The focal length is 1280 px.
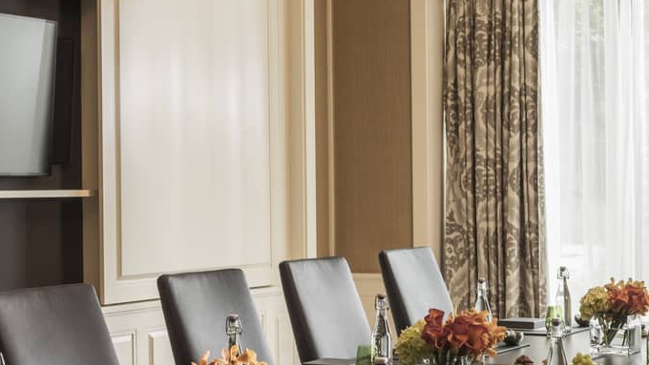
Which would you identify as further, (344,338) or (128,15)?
(128,15)

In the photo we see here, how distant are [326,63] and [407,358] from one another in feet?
13.5

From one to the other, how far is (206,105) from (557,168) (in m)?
1.98

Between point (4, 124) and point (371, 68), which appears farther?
point (371, 68)

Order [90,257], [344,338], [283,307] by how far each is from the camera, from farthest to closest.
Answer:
1. [283,307]
2. [90,257]
3. [344,338]

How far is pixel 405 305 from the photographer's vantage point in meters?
4.64

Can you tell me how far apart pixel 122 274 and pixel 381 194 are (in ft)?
6.28

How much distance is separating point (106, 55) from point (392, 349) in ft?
7.94

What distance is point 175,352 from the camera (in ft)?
12.1

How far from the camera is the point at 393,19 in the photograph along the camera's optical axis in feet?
22.4

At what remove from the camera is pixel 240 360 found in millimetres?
2152

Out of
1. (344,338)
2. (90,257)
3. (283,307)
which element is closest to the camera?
(344,338)

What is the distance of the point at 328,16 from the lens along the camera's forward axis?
274 inches

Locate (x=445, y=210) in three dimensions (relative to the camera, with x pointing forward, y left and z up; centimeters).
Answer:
(675, -63, -15)

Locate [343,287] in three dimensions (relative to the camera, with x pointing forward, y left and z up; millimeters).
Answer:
(4462, -65, -366)

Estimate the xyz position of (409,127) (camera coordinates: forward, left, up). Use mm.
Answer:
(6780, -447, 288)

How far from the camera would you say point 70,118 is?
5.34m

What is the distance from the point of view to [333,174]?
6.95 metres

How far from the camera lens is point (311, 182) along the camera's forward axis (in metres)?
6.46

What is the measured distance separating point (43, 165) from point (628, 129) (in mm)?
3039

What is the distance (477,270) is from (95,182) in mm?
2250

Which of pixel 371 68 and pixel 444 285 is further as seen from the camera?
pixel 371 68

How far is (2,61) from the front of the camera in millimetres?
4960
